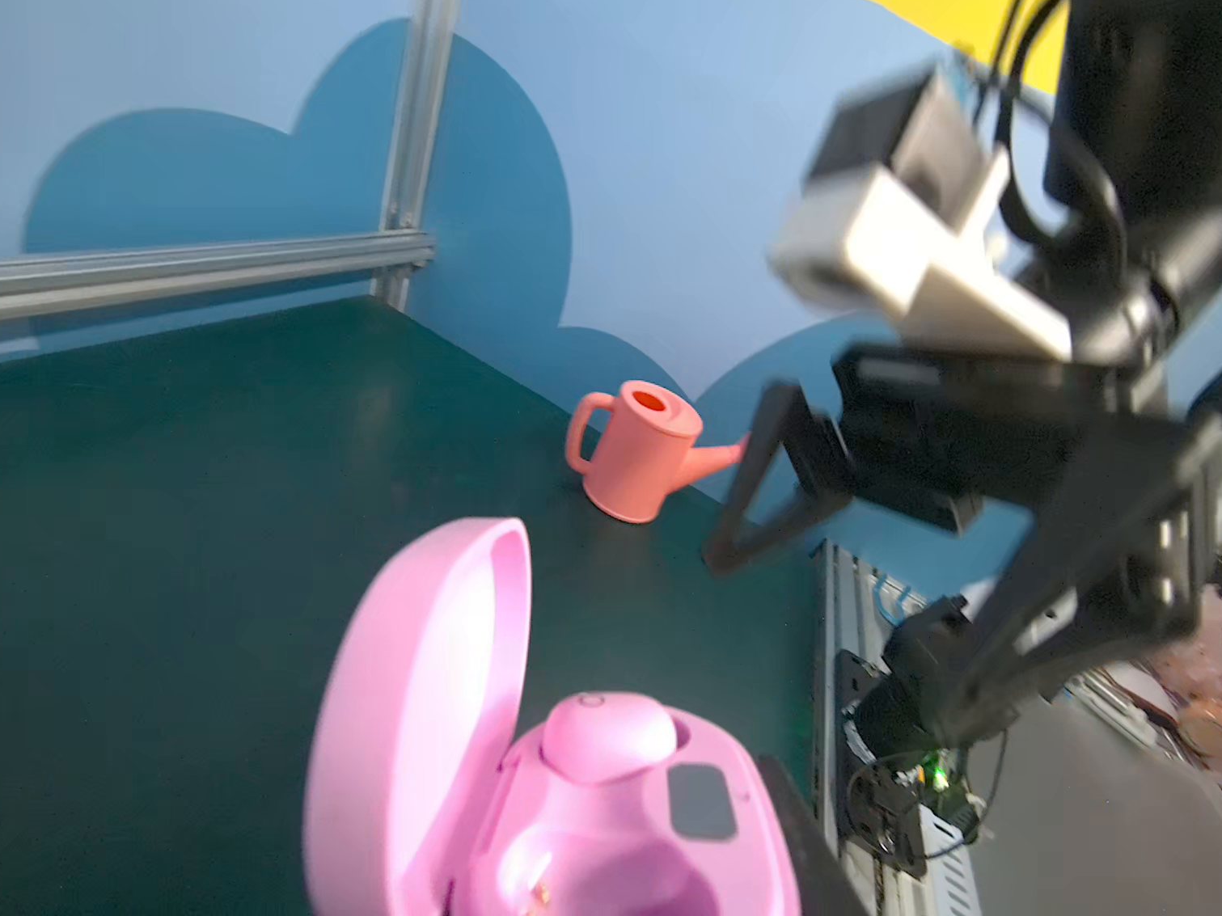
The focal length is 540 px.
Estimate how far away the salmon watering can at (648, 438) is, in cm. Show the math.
Actual span ≈ 13.3 cm
Edge pixels: (584, 481), (693, 408)
Span in pixels = √((693 - 584)² + (481 - 408)²) = 131 px
Distance from the camera = focal length · actual span / span in pixels = 540 · 13.3 / 131 = 54.8 cm
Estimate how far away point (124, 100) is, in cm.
42.4
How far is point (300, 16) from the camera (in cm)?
50.6
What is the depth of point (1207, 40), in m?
0.143
